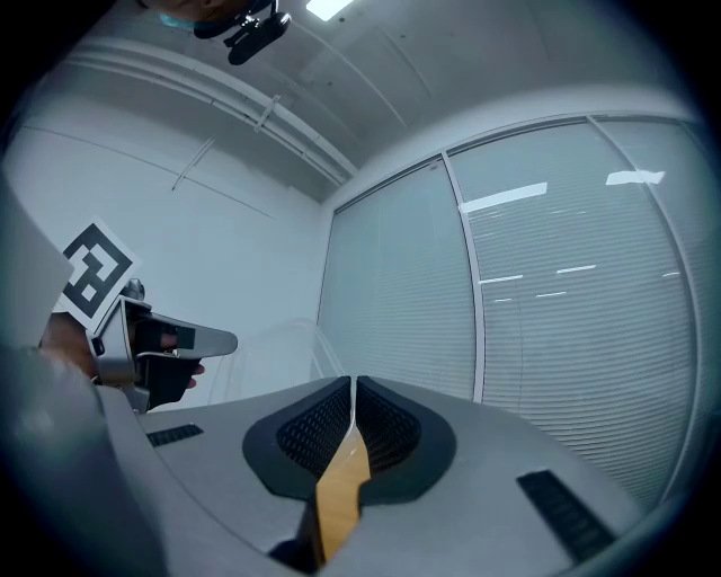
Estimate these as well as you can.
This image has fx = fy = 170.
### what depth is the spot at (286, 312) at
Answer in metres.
1.206 m.

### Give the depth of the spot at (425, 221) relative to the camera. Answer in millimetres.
864 mm.

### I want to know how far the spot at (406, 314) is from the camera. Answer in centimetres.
80.8 cm.

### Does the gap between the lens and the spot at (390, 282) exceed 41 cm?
Yes.

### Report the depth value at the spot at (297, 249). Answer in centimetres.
137.5 cm.

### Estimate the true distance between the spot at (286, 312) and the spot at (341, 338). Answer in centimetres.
48.6 cm.

